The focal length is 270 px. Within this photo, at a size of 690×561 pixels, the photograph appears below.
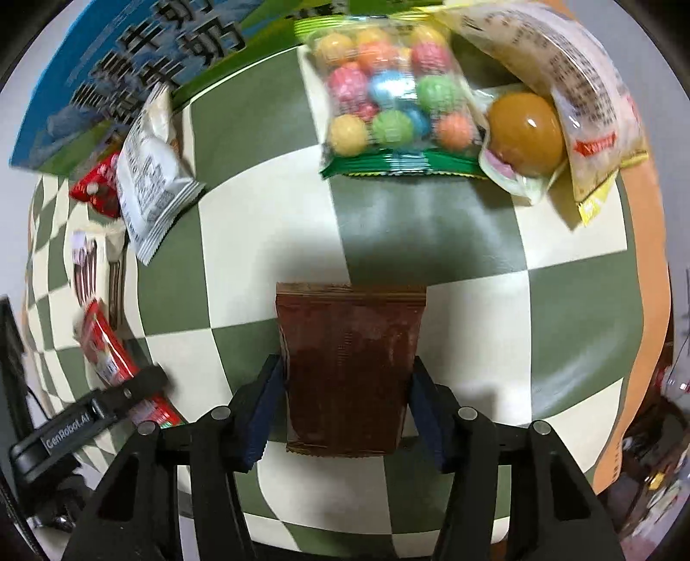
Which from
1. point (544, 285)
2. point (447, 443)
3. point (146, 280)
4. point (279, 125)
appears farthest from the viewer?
point (146, 280)

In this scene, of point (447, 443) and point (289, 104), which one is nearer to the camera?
point (447, 443)

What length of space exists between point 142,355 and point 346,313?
16.2cm

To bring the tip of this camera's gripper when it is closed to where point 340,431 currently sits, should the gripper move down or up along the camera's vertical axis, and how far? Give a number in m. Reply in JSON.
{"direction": "down", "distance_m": 0.025}

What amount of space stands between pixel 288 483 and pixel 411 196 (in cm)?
17.7

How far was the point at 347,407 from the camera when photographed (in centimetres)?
10.4

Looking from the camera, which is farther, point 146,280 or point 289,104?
point 146,280

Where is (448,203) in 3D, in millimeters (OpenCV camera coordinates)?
(48, -40, 109)

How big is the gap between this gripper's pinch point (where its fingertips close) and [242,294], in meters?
0.064

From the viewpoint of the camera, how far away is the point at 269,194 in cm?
12.6

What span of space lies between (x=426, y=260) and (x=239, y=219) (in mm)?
96

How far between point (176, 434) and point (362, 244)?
105 mm

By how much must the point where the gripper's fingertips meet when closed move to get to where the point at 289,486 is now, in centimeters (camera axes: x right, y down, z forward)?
(-3.5, 8.6, 0.5)

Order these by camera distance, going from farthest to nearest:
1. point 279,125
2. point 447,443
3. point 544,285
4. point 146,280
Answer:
1. point 146,280
2. point 279,125
3. point 544,285
4. point 447,443

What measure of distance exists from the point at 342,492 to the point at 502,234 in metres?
0.165

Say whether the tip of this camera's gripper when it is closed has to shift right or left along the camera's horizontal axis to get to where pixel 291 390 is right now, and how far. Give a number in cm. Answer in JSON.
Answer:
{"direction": "left", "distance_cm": 2.3}

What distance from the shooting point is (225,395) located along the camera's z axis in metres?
0.135

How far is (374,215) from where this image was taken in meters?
0.116

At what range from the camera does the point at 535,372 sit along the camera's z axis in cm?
10.2

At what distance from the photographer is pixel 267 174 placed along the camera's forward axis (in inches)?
4.93

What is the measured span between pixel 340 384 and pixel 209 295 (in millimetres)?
88

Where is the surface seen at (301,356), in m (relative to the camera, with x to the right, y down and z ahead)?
(-0.017, 0.025, 0.103)

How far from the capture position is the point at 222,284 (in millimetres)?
133

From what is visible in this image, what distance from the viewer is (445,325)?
0.113 m

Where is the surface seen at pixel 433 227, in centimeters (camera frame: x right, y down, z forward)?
(4.0, -2.9, 11.1)

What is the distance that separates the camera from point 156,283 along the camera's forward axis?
145 mm
